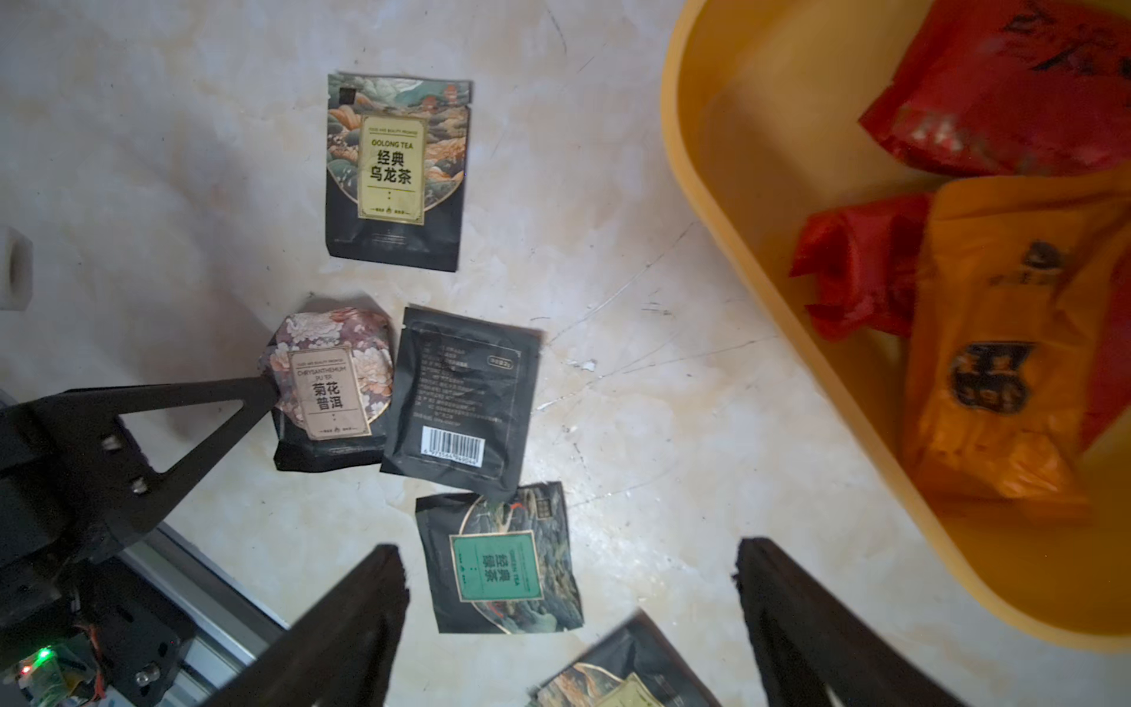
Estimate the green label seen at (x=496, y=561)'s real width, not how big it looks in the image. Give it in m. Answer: Best guess: 0.050 m.
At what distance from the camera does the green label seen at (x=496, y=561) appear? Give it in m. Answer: Somewhere near 0.230 m.
